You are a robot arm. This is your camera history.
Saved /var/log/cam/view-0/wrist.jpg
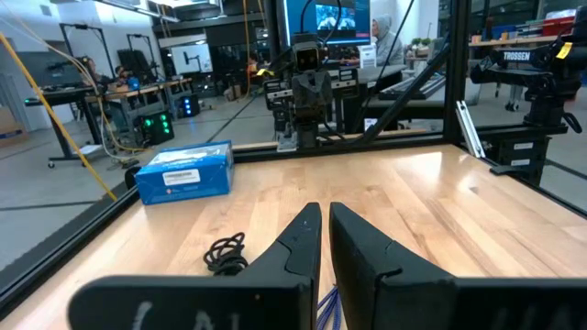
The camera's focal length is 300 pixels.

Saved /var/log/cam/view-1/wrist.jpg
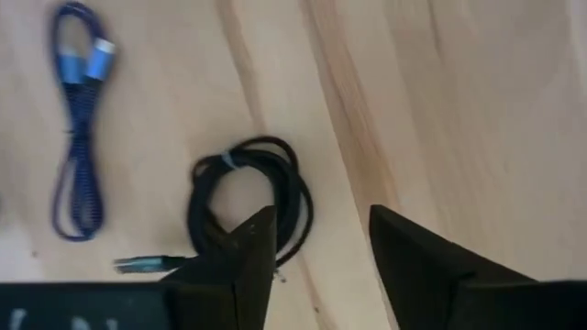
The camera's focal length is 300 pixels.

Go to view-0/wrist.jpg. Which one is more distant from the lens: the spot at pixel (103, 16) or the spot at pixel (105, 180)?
spot at pixel (103, 16)
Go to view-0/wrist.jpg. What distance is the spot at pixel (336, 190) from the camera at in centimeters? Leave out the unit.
57.0
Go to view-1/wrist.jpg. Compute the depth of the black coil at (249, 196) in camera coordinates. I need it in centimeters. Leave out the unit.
20.1
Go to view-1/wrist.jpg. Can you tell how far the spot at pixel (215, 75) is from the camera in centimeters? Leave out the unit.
18.9
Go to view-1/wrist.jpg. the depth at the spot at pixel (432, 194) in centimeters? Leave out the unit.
19.1
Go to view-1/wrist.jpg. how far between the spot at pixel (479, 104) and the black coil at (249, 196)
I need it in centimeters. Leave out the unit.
15.6
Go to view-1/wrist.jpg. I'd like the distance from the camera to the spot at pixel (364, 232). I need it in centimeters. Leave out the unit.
19.8
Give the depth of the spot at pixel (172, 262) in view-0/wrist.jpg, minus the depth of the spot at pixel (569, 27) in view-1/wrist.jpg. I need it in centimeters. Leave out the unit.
23.6
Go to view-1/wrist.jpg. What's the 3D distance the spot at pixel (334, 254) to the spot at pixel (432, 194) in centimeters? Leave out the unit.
7.5
